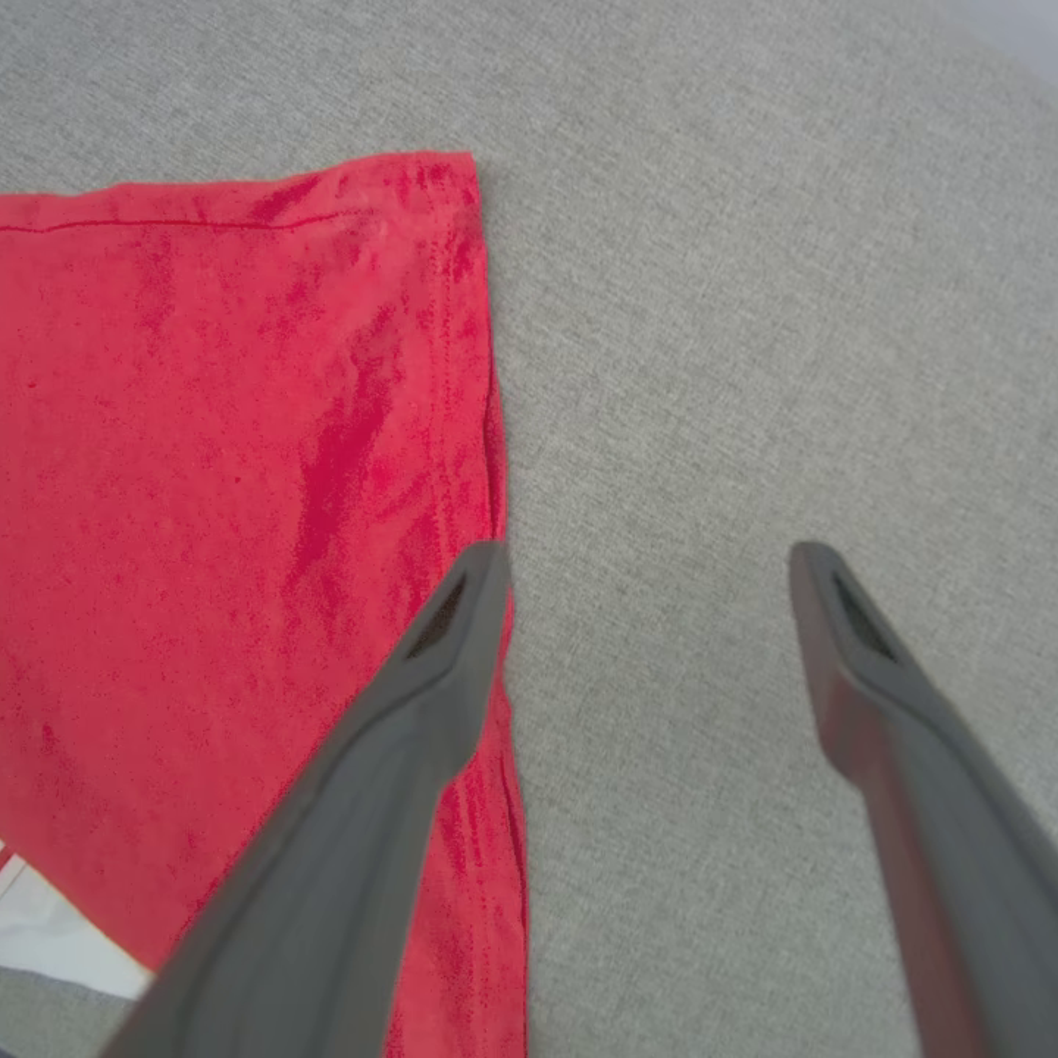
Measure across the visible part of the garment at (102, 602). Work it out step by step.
Physical size ≈ 23.0 cm
Endpoints: (102, 191), (102, 929)
Size in pixels = 929 - 191 = 738 px
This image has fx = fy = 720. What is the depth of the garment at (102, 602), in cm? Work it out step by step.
Distance from the camera = focal length · physical size / size in pixels = 720 · 23.0 / 738 = 22.4 cm
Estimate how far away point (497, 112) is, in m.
0.25
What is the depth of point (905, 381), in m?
0.26
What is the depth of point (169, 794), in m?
0.22
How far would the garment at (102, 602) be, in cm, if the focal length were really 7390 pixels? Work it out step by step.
Distance from the camera = focal length · physical size / size in pixels = 7390 · 23.0 / 738 = 230.3 cm
